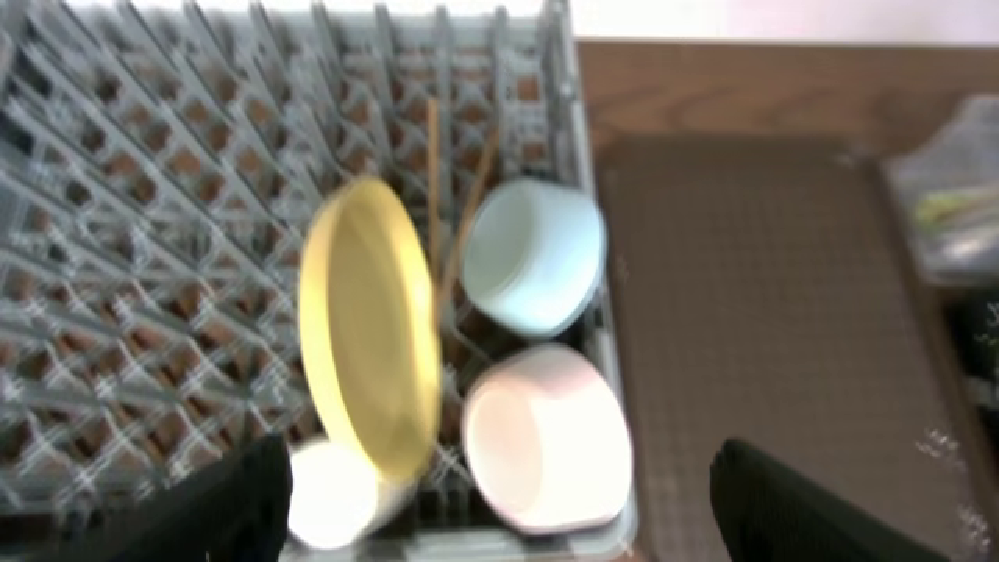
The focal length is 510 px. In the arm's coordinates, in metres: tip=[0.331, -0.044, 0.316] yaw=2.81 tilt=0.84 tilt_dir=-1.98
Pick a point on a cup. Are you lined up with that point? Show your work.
Cup: at (547, 437)
Going straight down, the gripper lands at: (466, 475)
Error right in the picture: about 0.043 m
Error up in the picture: about 0.020 m
Picture right, in the arm's axes = (cos(yaw), sin(yaw)) = (cos(2.81), sin(2.81)) = (-0.946, 0.326)
Picture up, in the arm's axes = (-sin(yaw), cos(yaw)) = (-0.326, -0.946)
Move = error right * picture right + error up * picture up = 0.043 * (-0.946, 0.326) + 0.020 * (-0.326, -0.946) = (-0.047, -0.005) m
Goal = tip + move = (0.331, -0.044) + (-0.047, -0.005) = (0.284, -0.049) m
Distance to move = sqrt((-0.047)^2 + (-0.005)^2) = 0.047 m
Lined up (within 0.02 m)? 0.047 >= 0.02, so no
